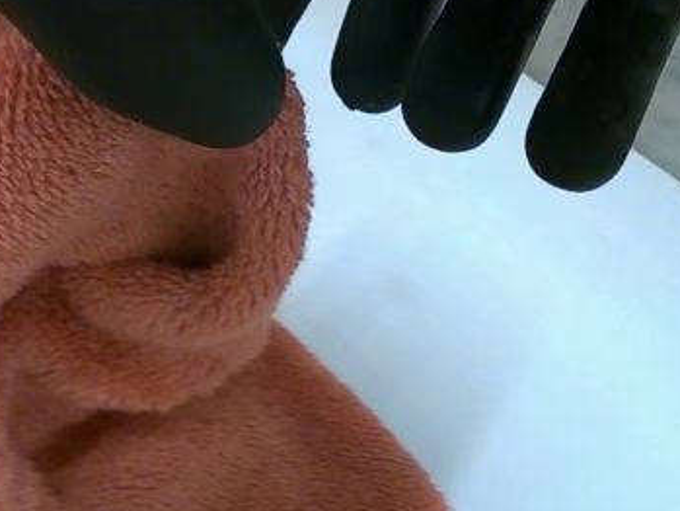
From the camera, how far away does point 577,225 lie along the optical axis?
468mm

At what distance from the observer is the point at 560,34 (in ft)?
1.983

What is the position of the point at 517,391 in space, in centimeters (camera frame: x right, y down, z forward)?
(8.1, 6.1, 35.8)

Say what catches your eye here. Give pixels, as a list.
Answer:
- towel [18, 352]

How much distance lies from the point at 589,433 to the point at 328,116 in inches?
8.53

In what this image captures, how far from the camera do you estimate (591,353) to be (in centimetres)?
38.9

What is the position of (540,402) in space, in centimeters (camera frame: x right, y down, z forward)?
(9.1, 6.6, 35.9)

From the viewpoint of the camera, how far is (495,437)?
0.341 m

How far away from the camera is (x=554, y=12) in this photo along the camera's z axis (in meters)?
0.600

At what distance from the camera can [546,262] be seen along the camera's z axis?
42.5 centimetres

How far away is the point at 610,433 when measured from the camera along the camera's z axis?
0.362m

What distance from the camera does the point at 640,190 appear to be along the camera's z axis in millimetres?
548
